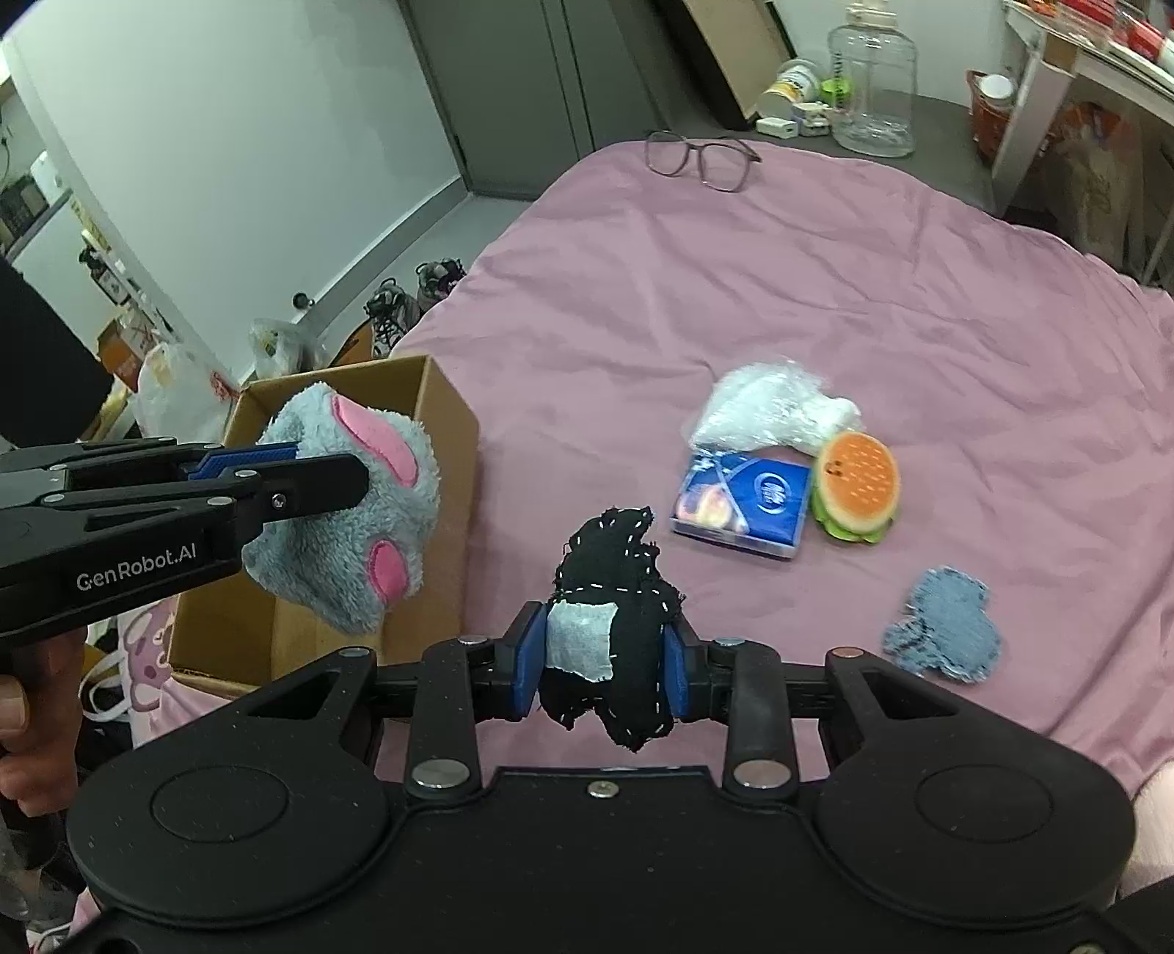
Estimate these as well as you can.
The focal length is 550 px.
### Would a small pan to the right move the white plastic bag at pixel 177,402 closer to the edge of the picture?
yes

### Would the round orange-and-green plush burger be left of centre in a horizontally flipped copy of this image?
yes

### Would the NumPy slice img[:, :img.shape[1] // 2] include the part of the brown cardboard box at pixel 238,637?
yes

